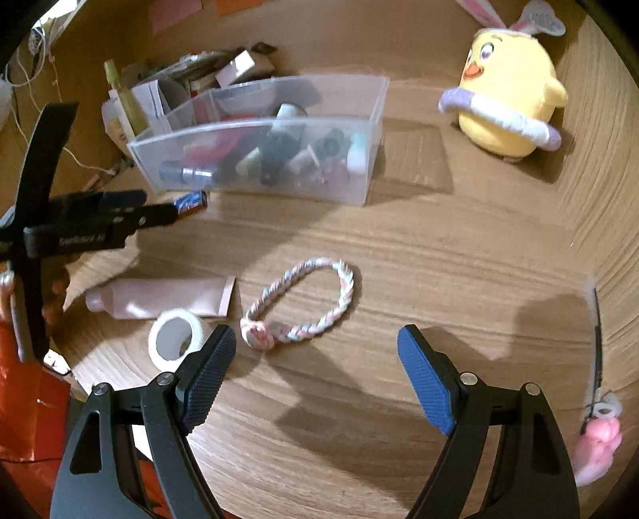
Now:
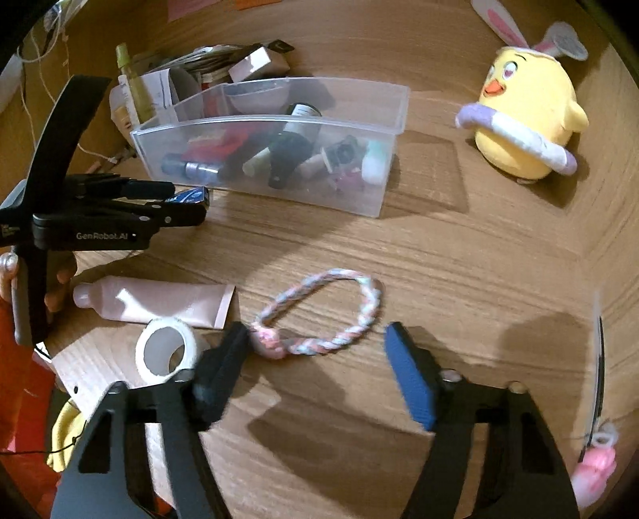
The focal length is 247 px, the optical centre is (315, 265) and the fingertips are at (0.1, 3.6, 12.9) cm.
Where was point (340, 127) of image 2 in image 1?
[323, 123]
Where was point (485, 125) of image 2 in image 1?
[465, 108]
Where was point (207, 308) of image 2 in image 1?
[211, 299]
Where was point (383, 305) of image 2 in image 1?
[372, 284]
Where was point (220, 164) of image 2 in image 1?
[214, 167]
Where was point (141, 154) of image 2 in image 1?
[139, 164]
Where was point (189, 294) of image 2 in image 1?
[193, 288]
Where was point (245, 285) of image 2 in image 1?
[244, 276]
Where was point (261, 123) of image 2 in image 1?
[248, 126]
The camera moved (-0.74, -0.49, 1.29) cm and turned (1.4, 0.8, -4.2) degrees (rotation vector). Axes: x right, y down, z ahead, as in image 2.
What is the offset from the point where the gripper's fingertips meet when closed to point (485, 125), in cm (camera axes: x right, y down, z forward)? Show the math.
In image 1: (465, 108)
Lens distortion: too large to triangulate
Depth by eye ≈ 17.4 cm
Right of the camera ≈ 17.2 cm
Down from the camera ≈ -14.1 cm
Offset = (right, down, depth) − fingertips = (17.2, -14.1, 17.4) − (0.1, 3.6, 12.9) = (17.1, -17.7, 4.5) cm
Between the fingers? no
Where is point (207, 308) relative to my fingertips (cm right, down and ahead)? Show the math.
In image 1: (211, 299)
Lens distortion: too large to triangulate
Depth by eye ≈ 13.0 cm
Right of the camera ≈ -6.1 cm
Down from the camera ≈ 2.5 cm
Offset = (right, down, depth) − fingertips = (-6.1, 2.5, 13.0) − (0.1, 3.6, 12.9) = (-6.2, -1.1, 0.1) cm
Between the fingers? no
